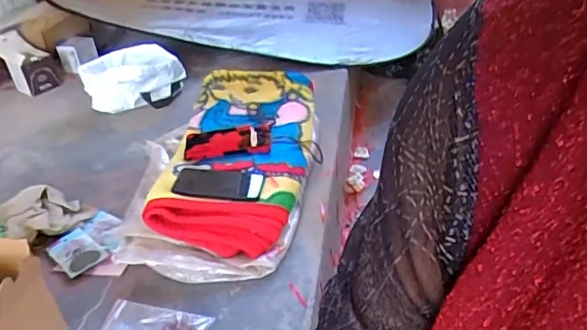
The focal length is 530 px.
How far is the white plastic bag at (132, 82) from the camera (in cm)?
152.7
